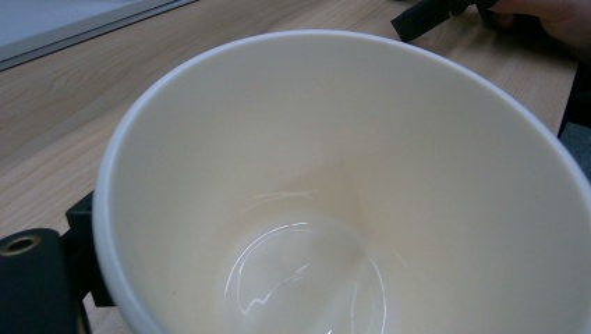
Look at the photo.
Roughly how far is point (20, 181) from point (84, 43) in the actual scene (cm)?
13.6 centimetres.

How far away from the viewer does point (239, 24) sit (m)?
0.272 metres.

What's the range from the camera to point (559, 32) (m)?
0.259 metres.

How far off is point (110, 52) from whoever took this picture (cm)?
23.0 centimetres.

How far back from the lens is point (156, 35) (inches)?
9.8 inches.

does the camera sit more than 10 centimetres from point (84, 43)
Yes.

